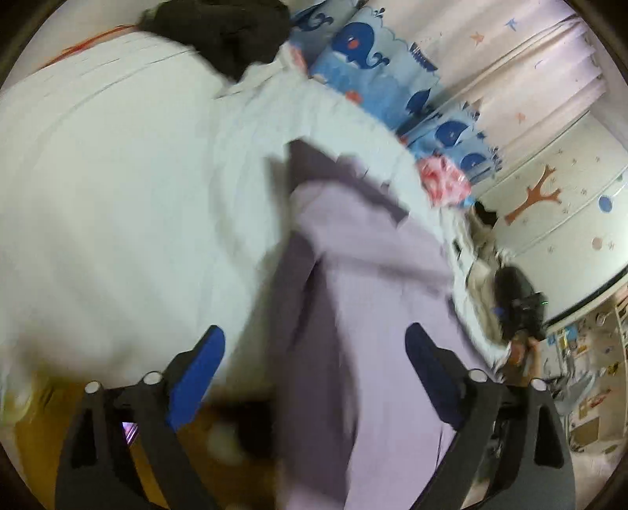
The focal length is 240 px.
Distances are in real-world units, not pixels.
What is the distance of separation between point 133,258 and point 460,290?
0.922 meters

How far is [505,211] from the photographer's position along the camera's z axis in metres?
1.516

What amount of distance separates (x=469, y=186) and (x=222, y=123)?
54.49 inches

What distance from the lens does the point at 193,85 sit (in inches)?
11.50

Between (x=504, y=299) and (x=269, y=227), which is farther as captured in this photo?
(x=504, y=299)

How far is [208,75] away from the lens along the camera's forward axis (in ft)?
1.146

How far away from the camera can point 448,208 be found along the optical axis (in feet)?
3.840

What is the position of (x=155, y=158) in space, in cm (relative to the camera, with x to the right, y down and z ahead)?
(-18.2, -12.0, 21.6)

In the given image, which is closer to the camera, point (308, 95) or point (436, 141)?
point (308, 95)

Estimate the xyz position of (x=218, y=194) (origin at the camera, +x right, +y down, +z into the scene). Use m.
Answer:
(-0.133, -0.096, 0.312)

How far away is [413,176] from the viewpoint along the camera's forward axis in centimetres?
102.8

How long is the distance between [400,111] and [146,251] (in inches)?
53.85

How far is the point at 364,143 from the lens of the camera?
2.872 ft

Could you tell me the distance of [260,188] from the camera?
0.398 meters

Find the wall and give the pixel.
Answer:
(549,219)

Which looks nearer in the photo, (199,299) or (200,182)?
(199,299)

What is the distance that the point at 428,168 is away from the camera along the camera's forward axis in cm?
104.3

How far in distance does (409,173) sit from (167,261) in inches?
42.60
